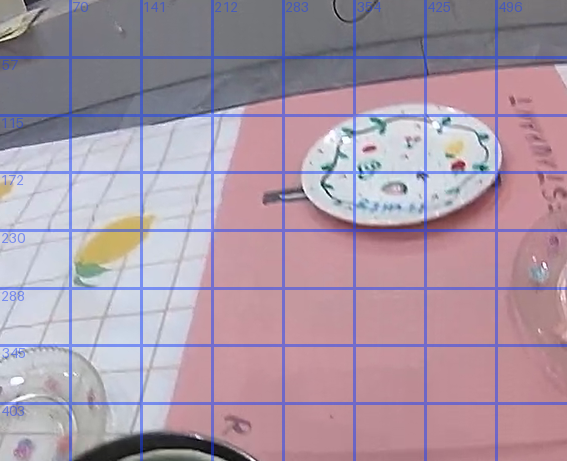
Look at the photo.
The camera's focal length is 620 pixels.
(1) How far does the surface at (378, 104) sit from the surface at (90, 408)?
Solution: Best guess: 346 mm.
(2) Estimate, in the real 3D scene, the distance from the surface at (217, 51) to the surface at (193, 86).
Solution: roughly 119 mm
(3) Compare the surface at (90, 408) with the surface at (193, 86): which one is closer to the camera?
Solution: The surface at (90, 408), by the look of it.
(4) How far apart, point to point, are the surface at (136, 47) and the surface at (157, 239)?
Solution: It comes to 1229 mm.
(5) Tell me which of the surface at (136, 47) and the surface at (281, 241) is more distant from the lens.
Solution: That would be the surface at (136, 47).
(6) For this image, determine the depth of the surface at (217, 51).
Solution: Roughly 1549 mm.
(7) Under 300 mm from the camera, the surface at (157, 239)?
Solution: No.
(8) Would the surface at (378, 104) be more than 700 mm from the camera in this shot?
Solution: No.
